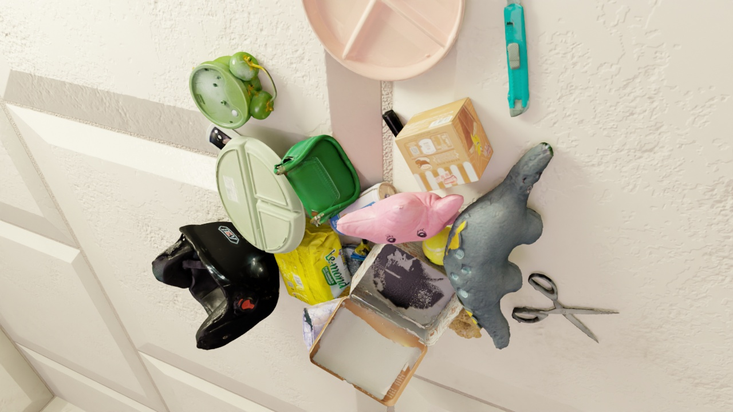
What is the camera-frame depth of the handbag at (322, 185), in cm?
86.0
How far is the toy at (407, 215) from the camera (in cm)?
79.2
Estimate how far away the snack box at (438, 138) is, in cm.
74.0
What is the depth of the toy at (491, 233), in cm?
79.0
